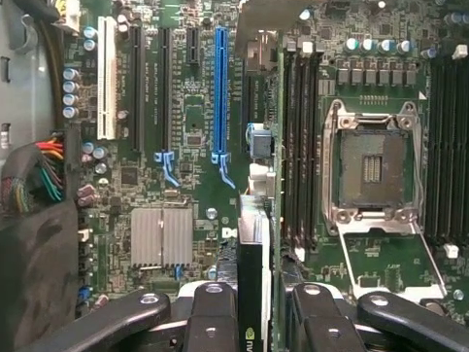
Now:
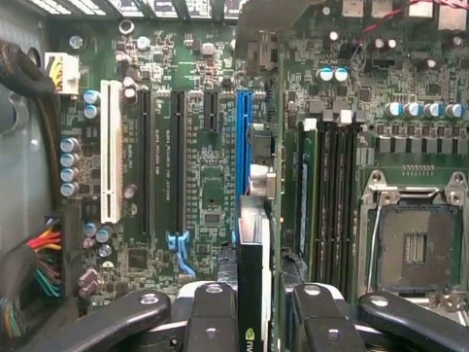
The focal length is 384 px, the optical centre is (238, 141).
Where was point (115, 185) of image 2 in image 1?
[109, 107]
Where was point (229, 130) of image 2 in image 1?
[209, 64]
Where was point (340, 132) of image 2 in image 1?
[304, 64]
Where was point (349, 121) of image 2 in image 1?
[310, 50]
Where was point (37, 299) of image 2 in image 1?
[42, 196]
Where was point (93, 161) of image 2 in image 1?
[91, 90]
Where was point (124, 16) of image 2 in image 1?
out of view
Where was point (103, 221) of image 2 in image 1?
[99, 138]
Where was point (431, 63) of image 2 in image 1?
[381, 4]
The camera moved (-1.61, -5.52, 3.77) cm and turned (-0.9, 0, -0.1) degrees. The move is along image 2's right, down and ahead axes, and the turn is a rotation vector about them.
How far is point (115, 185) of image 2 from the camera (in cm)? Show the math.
Same point in image 1: (109, 107)
Lens distortion: small
Corrected for the turn = (109, 107) rotated by (0.9, 0, 0.1) degrees = (109, 101)
Disparity in y = 101 - 185 = -84 px
Pixels from centre = 101 - 141 = -40 px
Depth = (focal length * move down - pixels from centre * move ahead) / disparity = (384 * (-5.52) - (-40) * 3.77) / (-84) = (-2119.68 - (-150.8)) / (-84) = -1968.88 / (-84) = 23.4 cm
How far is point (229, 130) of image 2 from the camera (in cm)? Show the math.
Same point in image 1: (209, 64)
Lens distortion: small
Corrected for the turn = (209, 64) rotated by (0.9, 0, 0.1) degrees = (209, 58)
Disparity in y = 58 - 130 = -72 px
Pixels from centre = 58 - 141 = -83 px
Depth = (focal length * move down - pixels from centre * move ahead) / disparity = (384 * (-5.52) - (-83) * 3.77) / (-72) = (-2119.68 - (-312.91)) / (-72) = -1806.77 / (-72) = 25.1 cm
